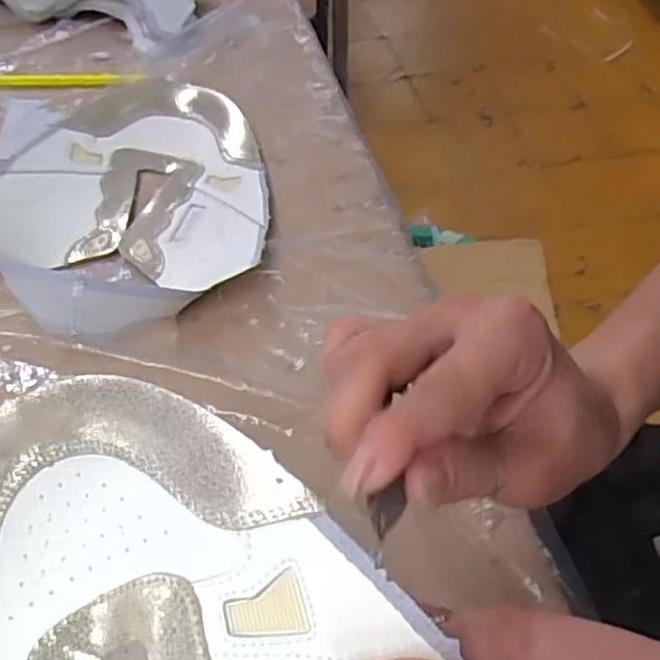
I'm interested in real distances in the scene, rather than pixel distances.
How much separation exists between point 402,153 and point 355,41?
0.514 m

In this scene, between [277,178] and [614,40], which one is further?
[614,40]

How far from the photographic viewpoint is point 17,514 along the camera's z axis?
0.693 ft

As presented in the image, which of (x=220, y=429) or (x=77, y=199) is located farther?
(x=77, y=199)

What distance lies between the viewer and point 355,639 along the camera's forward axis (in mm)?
179

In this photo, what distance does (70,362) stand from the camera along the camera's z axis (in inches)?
14.04

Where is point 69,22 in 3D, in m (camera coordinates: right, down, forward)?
(-0.216, -0.255, 0.561)

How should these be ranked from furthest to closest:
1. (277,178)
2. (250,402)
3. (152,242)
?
(277,178) > (152,242) > (250,402)

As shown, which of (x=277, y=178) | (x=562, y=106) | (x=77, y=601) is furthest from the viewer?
(x=562, y=106)

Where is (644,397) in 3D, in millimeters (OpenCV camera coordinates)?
(122, 27, 289)

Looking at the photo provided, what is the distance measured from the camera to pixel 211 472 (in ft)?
0.638

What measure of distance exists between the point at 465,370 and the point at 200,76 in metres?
0.389

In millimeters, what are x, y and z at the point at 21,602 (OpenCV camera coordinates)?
(-95, 84, 203)

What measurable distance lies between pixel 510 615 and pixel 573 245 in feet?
4.501

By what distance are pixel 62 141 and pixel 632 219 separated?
1.345 meters

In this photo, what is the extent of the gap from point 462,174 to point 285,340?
52.57 inches

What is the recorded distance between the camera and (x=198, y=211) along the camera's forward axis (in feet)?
1.429

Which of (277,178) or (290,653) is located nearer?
(290,653)

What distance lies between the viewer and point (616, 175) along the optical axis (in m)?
1.636

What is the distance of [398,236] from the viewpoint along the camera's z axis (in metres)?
0.441

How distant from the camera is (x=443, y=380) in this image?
0.693 ft

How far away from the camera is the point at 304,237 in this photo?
16.86 inches

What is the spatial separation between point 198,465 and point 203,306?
0.672 feet
